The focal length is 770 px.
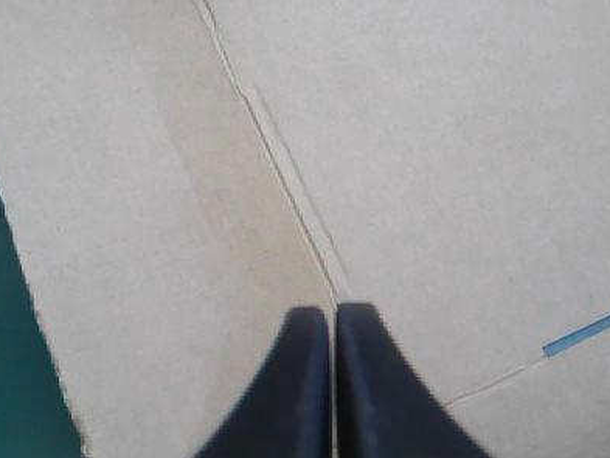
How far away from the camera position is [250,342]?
261 millimetres

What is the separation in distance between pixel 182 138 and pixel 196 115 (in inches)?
0.52

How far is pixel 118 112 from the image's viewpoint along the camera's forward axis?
28.2 cm

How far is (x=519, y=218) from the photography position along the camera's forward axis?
28.7 centimetres

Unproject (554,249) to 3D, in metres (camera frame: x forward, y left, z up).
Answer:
(0.283, -0.092, -0.007)

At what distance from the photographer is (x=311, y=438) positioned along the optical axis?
0.08 m

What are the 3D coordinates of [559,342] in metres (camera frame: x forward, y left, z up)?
(0.274, -0.090, -0.040)

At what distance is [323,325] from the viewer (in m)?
0.11

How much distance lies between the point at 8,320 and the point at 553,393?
196 mm

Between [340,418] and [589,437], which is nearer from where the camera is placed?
[340,418]

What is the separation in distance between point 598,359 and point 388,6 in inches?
6.29

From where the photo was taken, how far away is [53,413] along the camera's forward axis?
0.28m

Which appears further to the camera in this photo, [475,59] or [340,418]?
[475,59]

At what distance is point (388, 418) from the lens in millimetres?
85

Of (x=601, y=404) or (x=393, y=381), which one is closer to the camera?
(x=393, y=381)

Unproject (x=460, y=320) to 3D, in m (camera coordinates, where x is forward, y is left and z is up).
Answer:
(0.279, -0.056, -0.033)

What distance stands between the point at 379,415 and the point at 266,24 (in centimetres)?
25.6

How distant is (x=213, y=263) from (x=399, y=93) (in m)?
0.10

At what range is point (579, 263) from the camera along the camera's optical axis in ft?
0.92

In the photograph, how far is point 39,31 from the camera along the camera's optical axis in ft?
0.93
